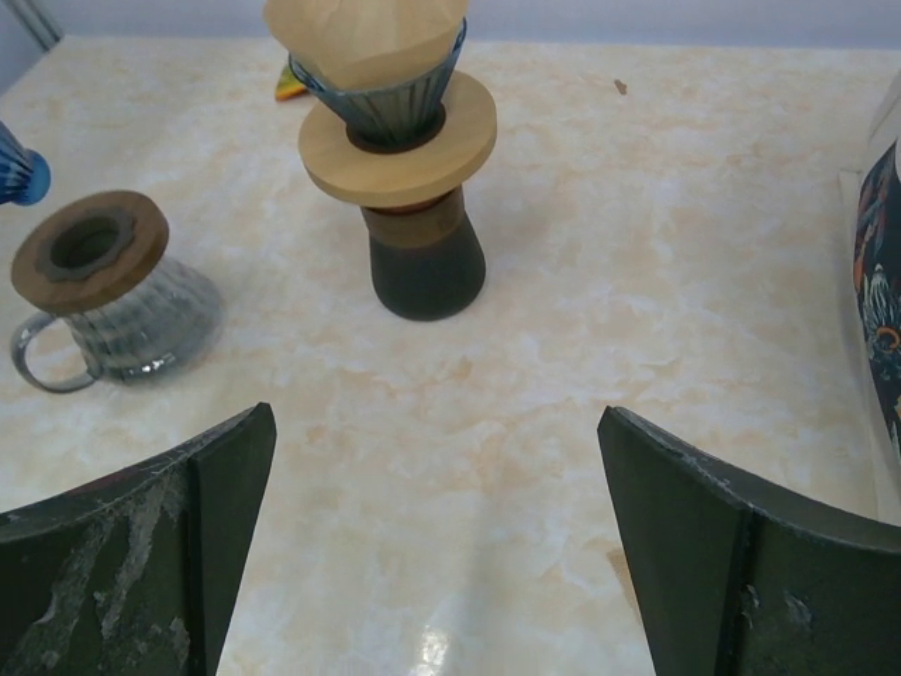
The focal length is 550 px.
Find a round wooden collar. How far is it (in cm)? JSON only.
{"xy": [95, 249], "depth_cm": 37.6}
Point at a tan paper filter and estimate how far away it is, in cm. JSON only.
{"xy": [355, 42], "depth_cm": 25.0}
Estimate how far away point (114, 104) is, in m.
0.651
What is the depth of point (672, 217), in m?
0.451
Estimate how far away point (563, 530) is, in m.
0.329
